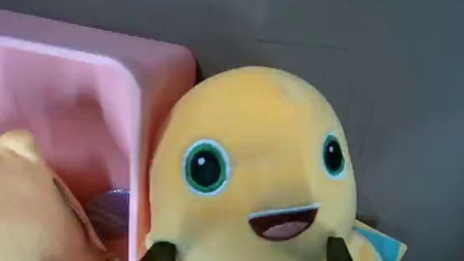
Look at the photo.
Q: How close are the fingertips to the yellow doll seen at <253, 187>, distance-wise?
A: 41mm
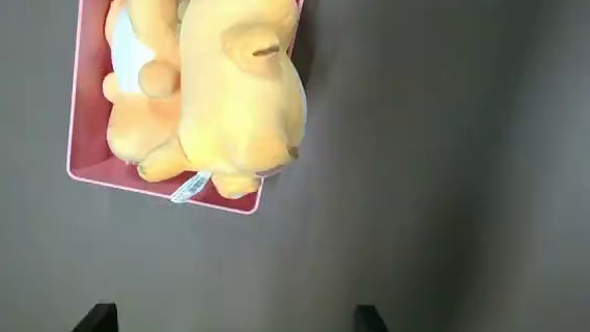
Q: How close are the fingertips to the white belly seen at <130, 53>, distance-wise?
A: 369mm
